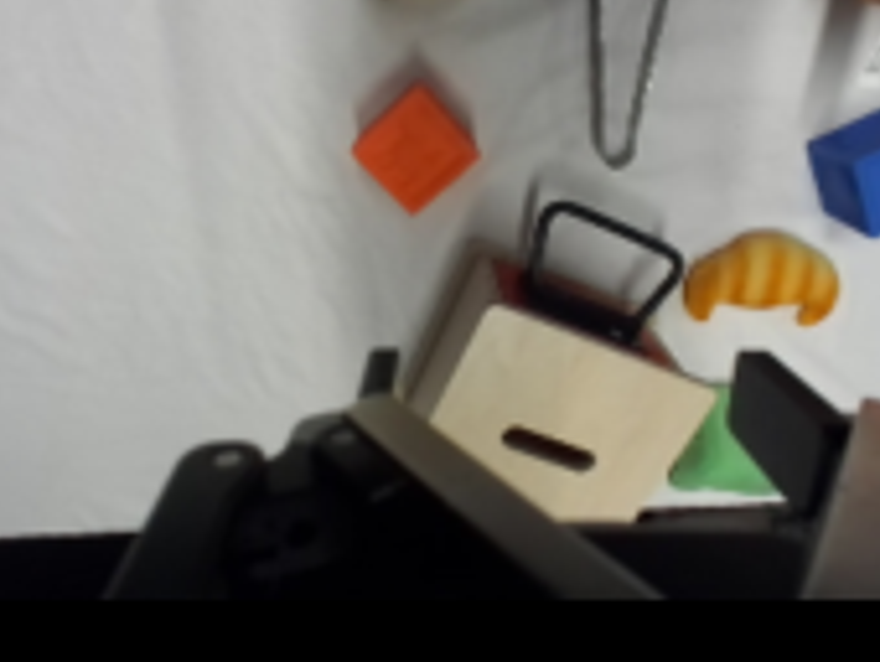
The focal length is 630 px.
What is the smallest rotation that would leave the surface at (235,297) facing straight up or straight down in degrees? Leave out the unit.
0
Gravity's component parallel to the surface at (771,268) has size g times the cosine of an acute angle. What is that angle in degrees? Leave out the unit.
72
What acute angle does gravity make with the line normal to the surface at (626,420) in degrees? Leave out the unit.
1
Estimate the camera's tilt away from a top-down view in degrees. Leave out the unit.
27
